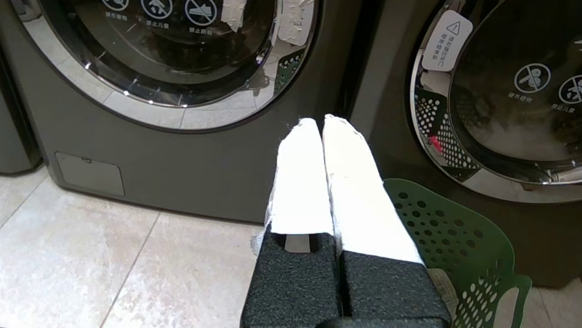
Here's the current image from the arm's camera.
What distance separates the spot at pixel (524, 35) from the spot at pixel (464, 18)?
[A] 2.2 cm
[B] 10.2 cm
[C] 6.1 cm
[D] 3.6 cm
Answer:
B
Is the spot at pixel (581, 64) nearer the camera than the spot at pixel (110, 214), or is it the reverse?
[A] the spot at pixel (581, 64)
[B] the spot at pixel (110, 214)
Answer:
A
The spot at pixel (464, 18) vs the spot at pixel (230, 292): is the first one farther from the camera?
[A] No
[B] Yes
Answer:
A
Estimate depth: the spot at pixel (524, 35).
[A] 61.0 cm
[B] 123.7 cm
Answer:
A
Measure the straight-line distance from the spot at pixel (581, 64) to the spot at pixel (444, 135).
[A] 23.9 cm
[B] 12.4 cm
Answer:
A
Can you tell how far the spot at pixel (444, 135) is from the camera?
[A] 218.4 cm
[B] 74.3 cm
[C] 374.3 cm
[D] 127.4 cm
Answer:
B
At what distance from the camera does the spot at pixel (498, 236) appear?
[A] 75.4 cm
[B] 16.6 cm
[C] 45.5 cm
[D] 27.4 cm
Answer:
A
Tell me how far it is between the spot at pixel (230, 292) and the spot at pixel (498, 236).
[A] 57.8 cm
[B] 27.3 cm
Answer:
A
